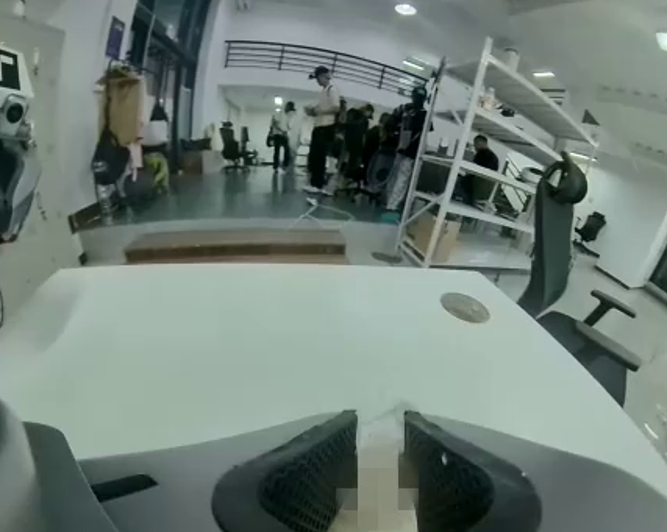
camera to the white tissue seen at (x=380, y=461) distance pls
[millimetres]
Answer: 95 millimetres.
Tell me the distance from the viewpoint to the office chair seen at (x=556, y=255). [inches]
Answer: Roughly 26.1 inches.
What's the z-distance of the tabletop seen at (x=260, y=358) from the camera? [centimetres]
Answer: 15.6 centimetres or so.
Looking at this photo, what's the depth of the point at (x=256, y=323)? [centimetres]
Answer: Estimated at 18.8 centimetres.
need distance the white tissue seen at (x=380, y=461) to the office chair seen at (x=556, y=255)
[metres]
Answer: Close to 1.007 metres.
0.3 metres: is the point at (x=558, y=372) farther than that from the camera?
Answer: No
